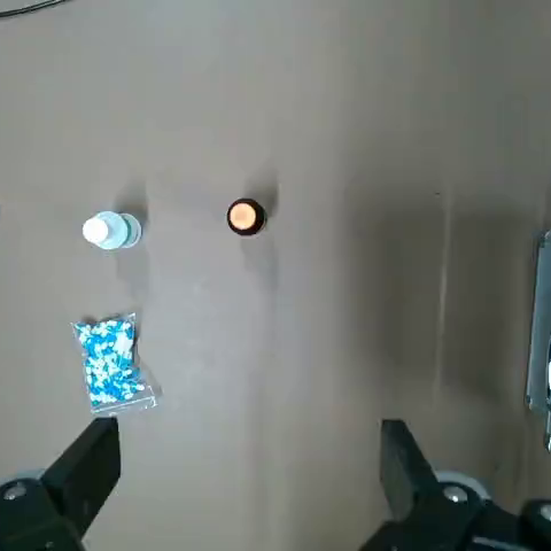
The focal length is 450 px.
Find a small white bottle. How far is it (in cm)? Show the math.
Pixel: (109, 230)
Endpoints: (112, 211), (112, 249)
Size in the image = 249 - 211 = 38 px
Actual size ≈ 4.6 cm
Distance from the camera = focal length * actual size / size in the image = 450 * 4.6 / 38 = 54.5 cm
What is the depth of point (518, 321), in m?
0.61
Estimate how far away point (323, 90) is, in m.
0.58
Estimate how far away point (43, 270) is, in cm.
61.1
